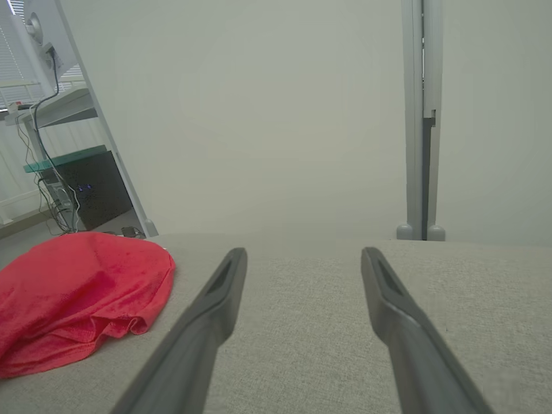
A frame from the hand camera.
### So how far away from us is the point at 35,121 in this picture in cm? Tell me briefly.
About 148.1cm from the camera.

### Okay, the garment located at 62,304 versus the point at 246,376: which one's closer to the camera? Tell me briefly.
The point at 246,376, I think.

### By how much does the camera's distance to the point at 3,197 exceed its distance to the point at 477,231 in cm? Tell me briefly.
My estimate is 156.9cm.

### Give me the range from the camera to the point at 439,19. (in cm) Tell me briefly.
Maybe 51.2cm.

### Tell me the distance from the viewpoint to the point at 398,163. (in cm) Tell me briefly.
The point at 398,163 sits about 63.9cm away.

### The point at 467,304 is how far from the camera in cm? Tell me briefly.
Approximately 23.6cm.

### From the point at 398,163, how far is the garment located at 62,304 in cm? Tell me briefly.
Best guess: 64.1cm.

